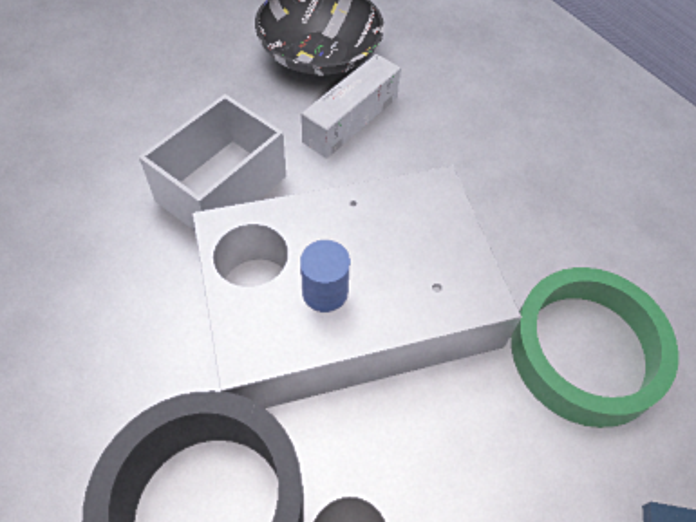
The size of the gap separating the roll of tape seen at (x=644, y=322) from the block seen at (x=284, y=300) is 4 millimeters.
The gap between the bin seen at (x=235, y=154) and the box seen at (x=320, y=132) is 31 millimeters.
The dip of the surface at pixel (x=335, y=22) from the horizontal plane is 31 degrees.
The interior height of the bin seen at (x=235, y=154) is 45 millimeters.
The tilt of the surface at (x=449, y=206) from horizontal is 0 degrees.
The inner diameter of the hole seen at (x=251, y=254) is 44 millimeters.
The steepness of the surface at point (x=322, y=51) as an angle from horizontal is 0 degrees.
